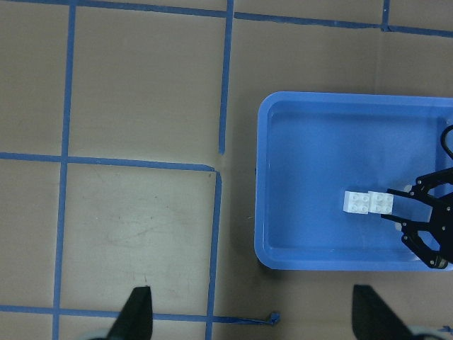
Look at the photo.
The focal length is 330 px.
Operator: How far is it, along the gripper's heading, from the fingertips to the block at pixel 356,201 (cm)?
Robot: Approximately 34 centimeters.
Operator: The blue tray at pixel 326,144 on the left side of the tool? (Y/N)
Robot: N
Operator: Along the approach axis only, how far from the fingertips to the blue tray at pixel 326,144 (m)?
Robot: The blue tray at pixel 326,144: 0.37 meters.
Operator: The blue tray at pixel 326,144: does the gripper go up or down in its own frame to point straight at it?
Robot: It's up.
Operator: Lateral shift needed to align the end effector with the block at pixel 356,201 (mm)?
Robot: It's 184 millimeters to the right.
